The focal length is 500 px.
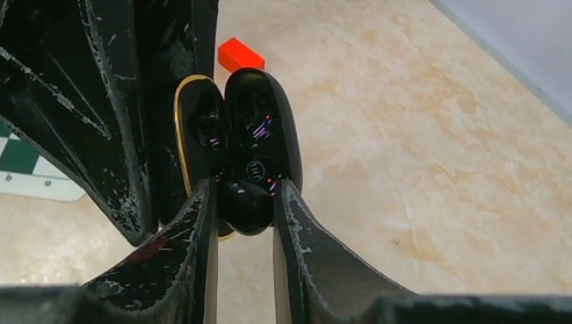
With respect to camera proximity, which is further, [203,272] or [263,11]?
[263,11]

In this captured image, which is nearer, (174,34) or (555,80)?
(174,34)

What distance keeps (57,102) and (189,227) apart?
8.7 cm

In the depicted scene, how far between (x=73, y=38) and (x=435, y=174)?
42.6 centimetres

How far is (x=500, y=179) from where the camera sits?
525mm

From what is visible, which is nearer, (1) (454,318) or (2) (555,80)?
(1) (454,318)

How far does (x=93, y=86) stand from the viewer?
15.6 centimetres

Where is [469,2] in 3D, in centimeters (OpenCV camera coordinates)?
(24.0, -20.9, 65.2)

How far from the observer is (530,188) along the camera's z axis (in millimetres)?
522

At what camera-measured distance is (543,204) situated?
514mm

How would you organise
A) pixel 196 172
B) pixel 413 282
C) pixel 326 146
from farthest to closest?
pixel 326 146, pixel 413 282, pixel 196 172

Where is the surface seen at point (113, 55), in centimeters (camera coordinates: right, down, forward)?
(-5.2, -3.2, 14.6)

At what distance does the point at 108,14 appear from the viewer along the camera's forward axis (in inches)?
5.59

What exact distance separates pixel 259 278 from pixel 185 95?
0.314 metres

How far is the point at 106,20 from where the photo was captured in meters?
0.142

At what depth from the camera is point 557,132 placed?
0.566m

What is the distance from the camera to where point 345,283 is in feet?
0.257

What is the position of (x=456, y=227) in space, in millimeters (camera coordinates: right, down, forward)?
(161, 61, 490)

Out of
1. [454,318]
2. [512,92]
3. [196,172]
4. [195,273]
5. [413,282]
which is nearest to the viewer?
[454,318]

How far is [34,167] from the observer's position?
0.469 metres

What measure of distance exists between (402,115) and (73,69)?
442 millimetres

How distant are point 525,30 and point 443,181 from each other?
0.238 m

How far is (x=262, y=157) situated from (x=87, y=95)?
0.197 ft
